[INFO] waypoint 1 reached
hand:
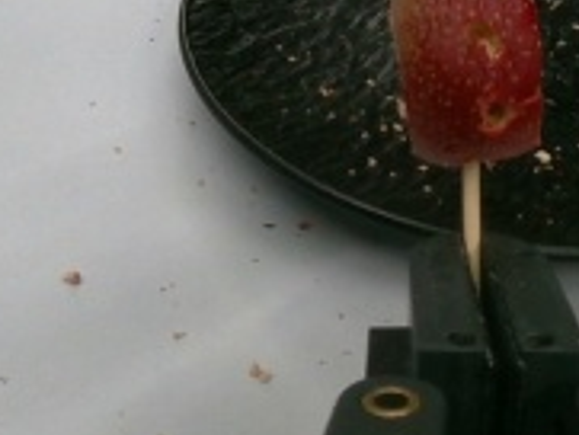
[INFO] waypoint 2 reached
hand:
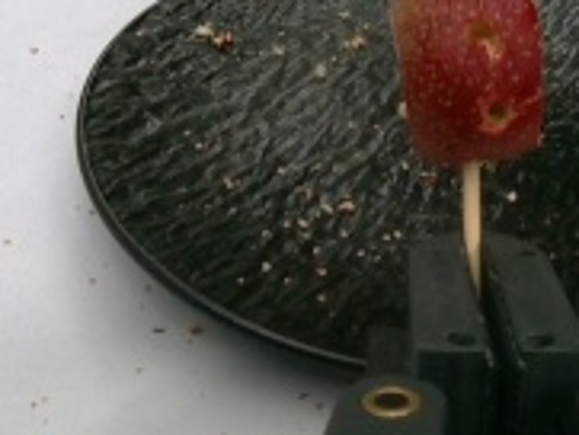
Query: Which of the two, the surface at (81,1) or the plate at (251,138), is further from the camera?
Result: surface at (81,1)
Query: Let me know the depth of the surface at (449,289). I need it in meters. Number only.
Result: 0.090
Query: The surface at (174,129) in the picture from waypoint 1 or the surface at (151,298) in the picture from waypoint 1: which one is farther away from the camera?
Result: surface at (174,129) in the picture from waypoint 1
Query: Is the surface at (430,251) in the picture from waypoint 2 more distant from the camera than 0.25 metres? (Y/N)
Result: N
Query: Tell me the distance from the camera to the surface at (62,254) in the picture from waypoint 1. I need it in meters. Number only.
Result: 0.187
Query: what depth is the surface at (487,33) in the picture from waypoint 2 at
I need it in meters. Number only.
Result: 0.088
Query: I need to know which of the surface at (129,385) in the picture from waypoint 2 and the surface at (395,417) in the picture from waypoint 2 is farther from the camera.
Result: surface at (129,385) in the picture from waypoint 2
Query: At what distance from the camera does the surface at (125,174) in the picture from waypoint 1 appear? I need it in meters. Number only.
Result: 0.207
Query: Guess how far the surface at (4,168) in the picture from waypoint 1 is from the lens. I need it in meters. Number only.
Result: 0.210
